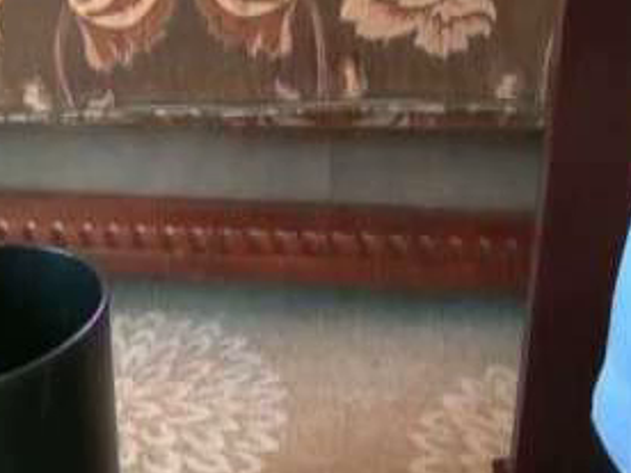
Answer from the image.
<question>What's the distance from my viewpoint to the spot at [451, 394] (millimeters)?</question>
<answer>978 mm</answer>
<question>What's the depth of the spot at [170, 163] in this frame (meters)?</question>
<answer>1.014 m</answer>
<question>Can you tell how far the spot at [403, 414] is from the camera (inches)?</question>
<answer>37.0 in</answer>
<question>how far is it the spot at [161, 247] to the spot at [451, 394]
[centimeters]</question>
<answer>42.4 cm</answer>
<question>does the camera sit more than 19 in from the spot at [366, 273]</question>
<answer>yes</answer>
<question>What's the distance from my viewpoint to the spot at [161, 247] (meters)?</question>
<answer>1.036 m</answer>
